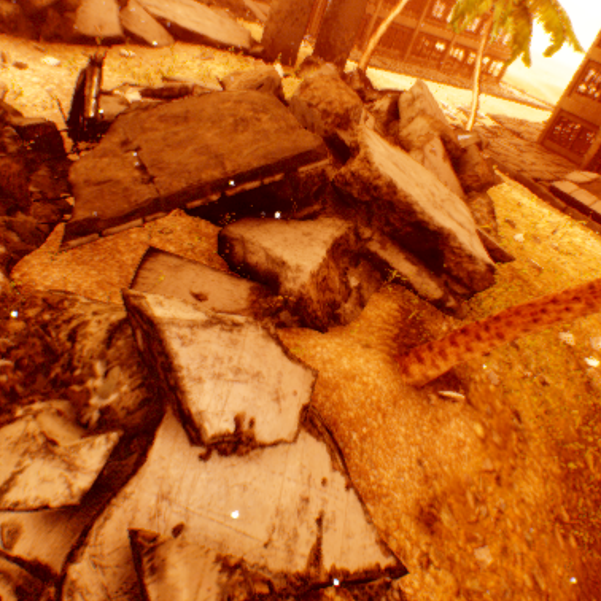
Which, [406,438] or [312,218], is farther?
[312,218]

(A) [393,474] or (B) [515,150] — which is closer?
(A) [393,474]

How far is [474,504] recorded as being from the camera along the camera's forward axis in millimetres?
6836

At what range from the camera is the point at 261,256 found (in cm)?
728

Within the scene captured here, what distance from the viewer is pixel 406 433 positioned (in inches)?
262

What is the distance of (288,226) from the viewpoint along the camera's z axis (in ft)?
26.0

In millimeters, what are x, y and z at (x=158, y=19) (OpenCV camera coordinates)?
(-5144, -10218, 17633)

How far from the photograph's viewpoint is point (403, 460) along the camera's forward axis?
21.1ft

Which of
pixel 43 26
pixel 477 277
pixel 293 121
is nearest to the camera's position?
pixel 293 121

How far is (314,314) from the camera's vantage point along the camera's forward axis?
6.99 meters

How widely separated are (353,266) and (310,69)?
1481 cm

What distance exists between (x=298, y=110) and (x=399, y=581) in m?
8.15

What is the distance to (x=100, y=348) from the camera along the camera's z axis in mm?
5031

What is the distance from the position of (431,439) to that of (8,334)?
201 inches

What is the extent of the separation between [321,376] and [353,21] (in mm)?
20344

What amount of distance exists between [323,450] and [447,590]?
2.31m

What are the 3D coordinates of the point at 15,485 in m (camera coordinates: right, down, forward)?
(-2.10, 1.34, 4.05)

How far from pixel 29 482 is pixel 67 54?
13591 mm

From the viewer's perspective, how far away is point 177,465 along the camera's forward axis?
4410 millimetres

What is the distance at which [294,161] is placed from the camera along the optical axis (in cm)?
714

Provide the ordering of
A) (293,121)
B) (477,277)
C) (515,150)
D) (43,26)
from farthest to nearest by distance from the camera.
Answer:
(515,150) → (43,26) → (477,277) → (293,121)

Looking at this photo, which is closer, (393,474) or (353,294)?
(393,474)

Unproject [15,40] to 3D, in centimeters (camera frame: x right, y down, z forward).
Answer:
(-755, -694, 1314)
